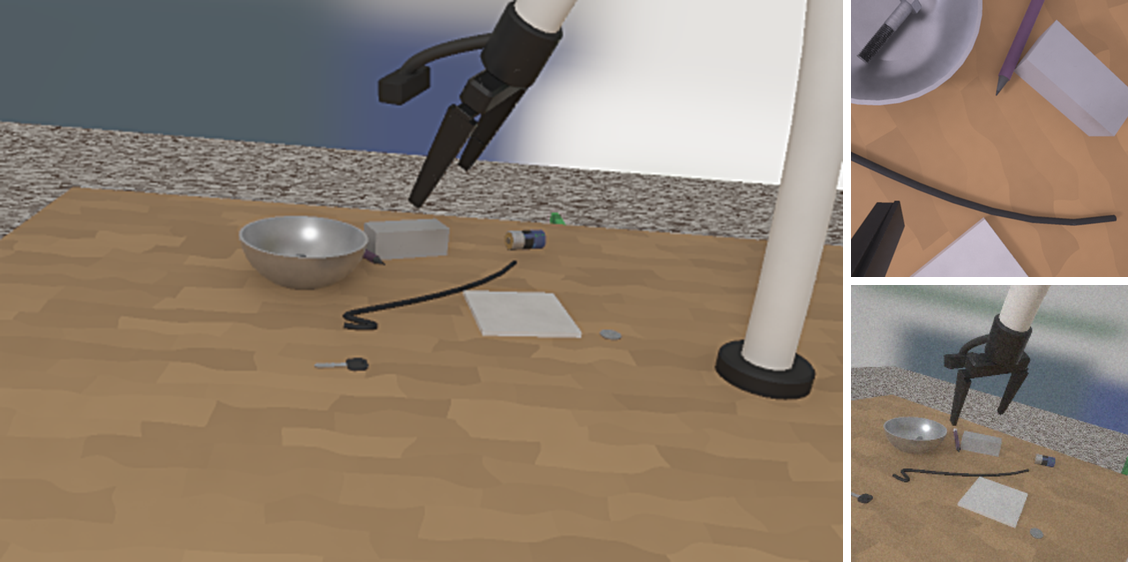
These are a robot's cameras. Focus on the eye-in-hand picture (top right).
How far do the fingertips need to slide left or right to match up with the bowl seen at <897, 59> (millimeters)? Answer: My estimate is 93mm left.
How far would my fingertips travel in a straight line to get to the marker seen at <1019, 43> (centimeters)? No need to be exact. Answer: Approximately 16cm.
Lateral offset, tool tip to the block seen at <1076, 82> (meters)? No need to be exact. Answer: 0.06m right, approximately.
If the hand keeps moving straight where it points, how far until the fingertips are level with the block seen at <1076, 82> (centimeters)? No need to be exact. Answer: Approximately 12cm.
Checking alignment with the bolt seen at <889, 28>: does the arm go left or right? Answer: My answer: left.
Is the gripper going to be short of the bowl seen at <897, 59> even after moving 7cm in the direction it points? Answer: Yes
